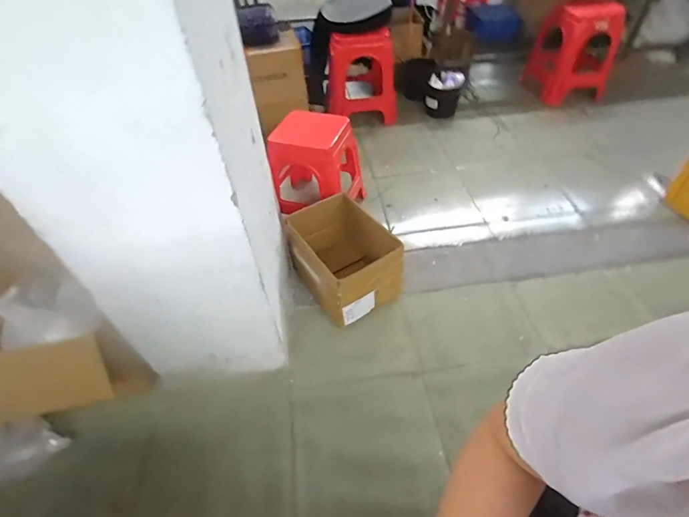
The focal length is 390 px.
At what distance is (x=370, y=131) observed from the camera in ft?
7.01

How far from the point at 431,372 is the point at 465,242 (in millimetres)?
659

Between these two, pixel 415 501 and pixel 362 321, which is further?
pixel 362 321

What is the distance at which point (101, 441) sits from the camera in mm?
1118

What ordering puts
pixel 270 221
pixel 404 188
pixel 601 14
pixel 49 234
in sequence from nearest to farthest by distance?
pixel 49 234
pixel 270 221
pixel 404 188
pixel 601 14

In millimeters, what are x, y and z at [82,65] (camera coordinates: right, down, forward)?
(-380, -280, 559)

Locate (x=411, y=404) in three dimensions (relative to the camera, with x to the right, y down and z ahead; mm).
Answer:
(194, 421, 1114)

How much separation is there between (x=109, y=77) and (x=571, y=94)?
256.6 centimetres

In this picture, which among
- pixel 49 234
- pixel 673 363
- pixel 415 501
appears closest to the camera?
pixel 673 363

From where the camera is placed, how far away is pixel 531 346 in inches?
47.24

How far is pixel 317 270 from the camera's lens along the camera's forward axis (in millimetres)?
1220

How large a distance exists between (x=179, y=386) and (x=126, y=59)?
93.5 centimetres

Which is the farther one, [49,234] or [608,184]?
[608,184]

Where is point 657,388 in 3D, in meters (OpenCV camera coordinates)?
(0.148, 0.062, 0.183)

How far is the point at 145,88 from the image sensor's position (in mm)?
608

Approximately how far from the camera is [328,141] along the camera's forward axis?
5.165 feet

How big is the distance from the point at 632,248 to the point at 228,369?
1529mm

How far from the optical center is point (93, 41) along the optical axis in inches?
22.16

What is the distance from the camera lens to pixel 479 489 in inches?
13.74

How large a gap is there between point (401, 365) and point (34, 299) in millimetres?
1103

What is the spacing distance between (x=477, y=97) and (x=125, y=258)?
2.53 m

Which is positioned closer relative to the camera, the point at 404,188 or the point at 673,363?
the point at 673,363

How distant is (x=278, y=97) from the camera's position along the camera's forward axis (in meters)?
2.06
